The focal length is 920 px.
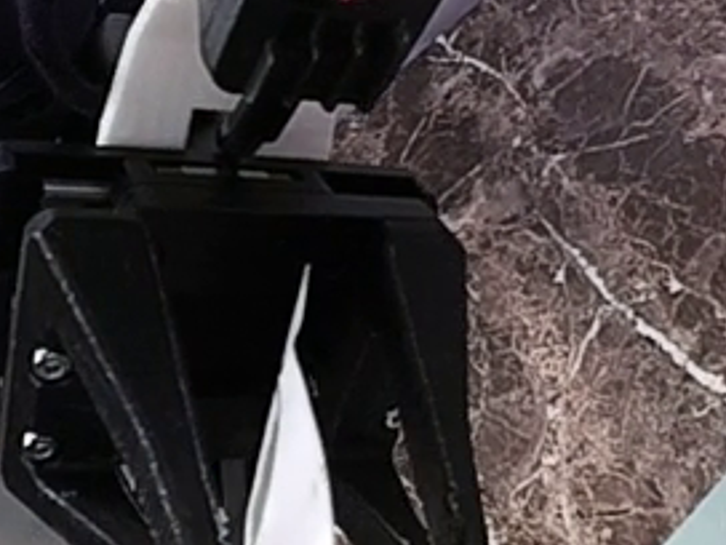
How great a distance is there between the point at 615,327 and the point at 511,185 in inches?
5.61

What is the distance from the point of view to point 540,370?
17.54 inches

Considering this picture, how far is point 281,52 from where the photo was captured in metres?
0.15

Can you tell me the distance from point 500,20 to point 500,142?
140mm

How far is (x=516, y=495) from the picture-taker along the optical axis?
1.342 feet

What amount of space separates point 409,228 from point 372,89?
0.116 feet

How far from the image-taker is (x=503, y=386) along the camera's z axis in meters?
0.46

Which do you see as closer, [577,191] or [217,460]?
[217,460]

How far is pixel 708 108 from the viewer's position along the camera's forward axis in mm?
468

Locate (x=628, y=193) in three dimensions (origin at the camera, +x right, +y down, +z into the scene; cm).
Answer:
(14.2, -4.0, 47.4)

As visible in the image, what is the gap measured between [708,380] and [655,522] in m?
0.07

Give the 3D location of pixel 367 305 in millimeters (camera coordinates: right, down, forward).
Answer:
(1, 7, 187)

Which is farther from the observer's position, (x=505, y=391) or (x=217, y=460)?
(x=505, y=391)

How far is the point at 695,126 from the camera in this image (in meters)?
0.47

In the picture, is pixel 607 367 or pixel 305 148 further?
pixel 607 367

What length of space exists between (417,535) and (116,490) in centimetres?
5.7

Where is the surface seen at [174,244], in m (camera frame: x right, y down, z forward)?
(-0.034, -0.005, 0.164)

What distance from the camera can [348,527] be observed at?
7.35 inches

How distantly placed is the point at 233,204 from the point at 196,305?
0.068ft

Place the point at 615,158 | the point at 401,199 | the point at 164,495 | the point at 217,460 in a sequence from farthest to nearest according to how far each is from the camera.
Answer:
the point at 615,158, the point at 401,199, the point at 217,460, the point at 164,495

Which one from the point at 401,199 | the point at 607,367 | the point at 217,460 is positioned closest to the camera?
the point at 217,460

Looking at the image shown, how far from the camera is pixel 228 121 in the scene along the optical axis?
0.595ft

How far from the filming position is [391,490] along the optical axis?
0.612ft
